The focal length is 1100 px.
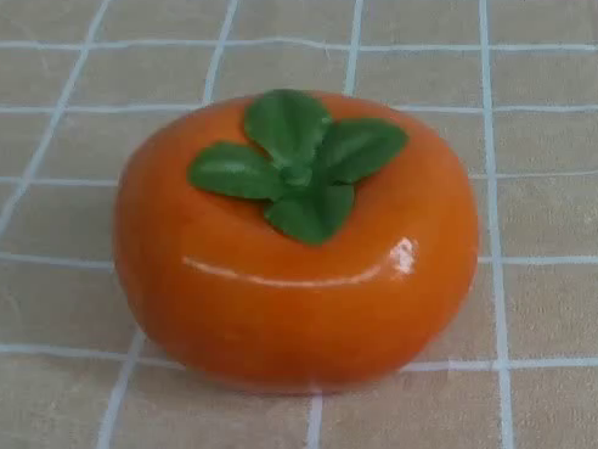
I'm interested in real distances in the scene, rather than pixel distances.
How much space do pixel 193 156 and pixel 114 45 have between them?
0.550 feet

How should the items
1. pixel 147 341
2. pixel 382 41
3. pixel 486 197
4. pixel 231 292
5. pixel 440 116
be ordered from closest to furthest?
pixel 231 292 → pixel 147 341 → pixel 486 197 → pixel 440 116 → pixel 382 41

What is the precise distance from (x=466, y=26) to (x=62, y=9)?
0.506 feet

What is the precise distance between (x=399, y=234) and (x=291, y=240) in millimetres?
25

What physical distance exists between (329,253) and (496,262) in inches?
3.16

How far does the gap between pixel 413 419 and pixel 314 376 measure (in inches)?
1.17

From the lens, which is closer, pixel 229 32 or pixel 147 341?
pixel 147 341

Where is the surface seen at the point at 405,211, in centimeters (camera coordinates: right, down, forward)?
(2.5, -0.3, 25.7)

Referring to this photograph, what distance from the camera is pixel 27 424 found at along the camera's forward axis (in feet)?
0.936

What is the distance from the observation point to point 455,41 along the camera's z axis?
0.408 meters

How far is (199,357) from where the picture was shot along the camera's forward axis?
0.264 meters

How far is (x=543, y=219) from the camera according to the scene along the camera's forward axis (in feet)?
1.069

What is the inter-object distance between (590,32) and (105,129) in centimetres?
17.7

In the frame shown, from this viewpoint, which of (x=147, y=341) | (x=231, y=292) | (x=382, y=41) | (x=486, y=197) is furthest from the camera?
(x=382, y=41)

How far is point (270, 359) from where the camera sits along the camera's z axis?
0.257m

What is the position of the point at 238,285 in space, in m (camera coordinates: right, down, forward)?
(-0.013, 0.014, 0.251)

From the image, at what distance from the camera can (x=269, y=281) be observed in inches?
9.82

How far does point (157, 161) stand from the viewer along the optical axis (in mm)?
273

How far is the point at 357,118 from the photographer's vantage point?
27.5 centimetres

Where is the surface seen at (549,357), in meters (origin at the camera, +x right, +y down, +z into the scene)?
(0.066, 0.035, 0.284)

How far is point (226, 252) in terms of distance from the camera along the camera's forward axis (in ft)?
0.829

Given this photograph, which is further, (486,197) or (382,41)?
(382,41)

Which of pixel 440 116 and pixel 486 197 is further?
pixel 440 116
